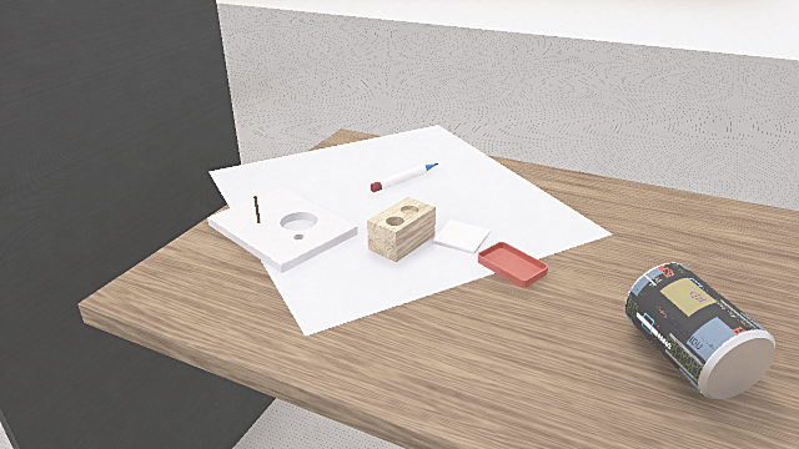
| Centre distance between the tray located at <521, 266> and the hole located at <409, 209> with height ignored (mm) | 132 mm |
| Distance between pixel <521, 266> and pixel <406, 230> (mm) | 138 mm |
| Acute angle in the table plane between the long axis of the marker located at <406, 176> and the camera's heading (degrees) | 50° |
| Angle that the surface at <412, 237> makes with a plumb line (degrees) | 0° |
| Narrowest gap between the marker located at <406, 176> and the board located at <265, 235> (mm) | 91 mm |
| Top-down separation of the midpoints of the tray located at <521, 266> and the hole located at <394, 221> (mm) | 138 mm |
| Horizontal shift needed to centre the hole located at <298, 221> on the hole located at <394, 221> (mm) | 132 mm |
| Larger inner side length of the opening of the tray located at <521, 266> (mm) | 69 mm |
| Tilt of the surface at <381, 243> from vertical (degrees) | 0° |
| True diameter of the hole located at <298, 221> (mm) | 47 mm |
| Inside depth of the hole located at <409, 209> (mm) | 7 mm |
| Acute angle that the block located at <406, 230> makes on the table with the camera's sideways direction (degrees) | 51° |
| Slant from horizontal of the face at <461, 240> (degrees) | 1° |
